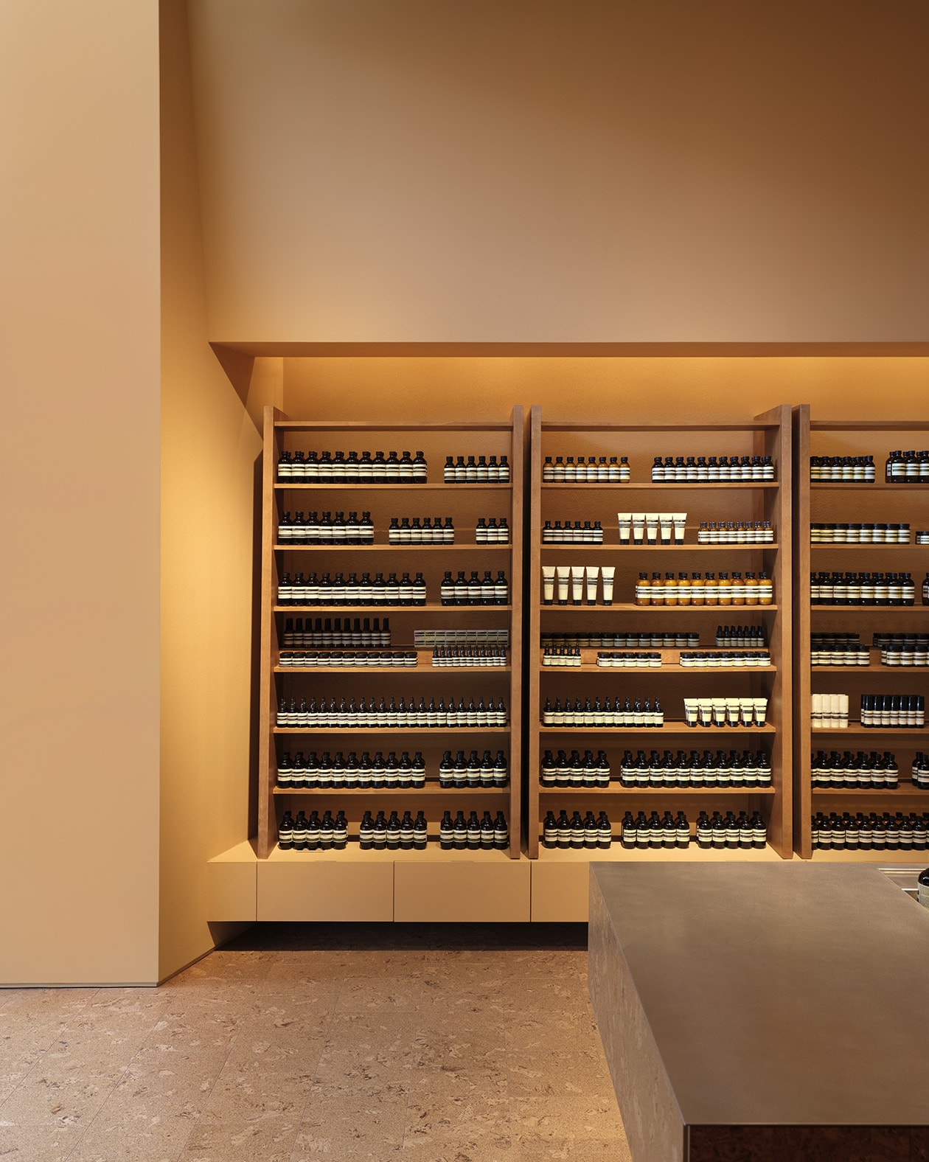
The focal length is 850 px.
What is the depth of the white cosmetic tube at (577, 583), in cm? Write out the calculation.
Edges: (577, 566), (577, 604)
True span: about 20.6 cm
Span in the image = 604 - 566 = 38 px
Distance from the camera = focal length * true span / span in the image = 850 * 20.6 / 38 = 460.8 cm
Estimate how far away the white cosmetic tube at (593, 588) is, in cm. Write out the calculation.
Edges: (592, 566), (592, 605)
True span: about 20.9 cm
Span in the image = 605 - 566 = 39 px
Distance from the camera = focal length * true span / span in the image = 850 * 20.9 / 39 = 455.5 cm
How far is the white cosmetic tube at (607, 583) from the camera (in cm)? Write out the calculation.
Edges: (607, 566), (607, 605)
True span: about 21.0 cm
Span in the image = 605 - 566 = 39 px
Distance from the camera = focal length * true span / span in the image = 850 * 21.0 / 39 = 457.7 cm
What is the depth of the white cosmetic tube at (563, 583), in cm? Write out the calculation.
Edges: (563, 565), (563, 604)
True span: about 20.7 cm
Span in the image = 604 - 565 = 39 px
Distance from the camera = focal length * true span / span in the image = 850 * 20.7 / 39 = 451.2 cm
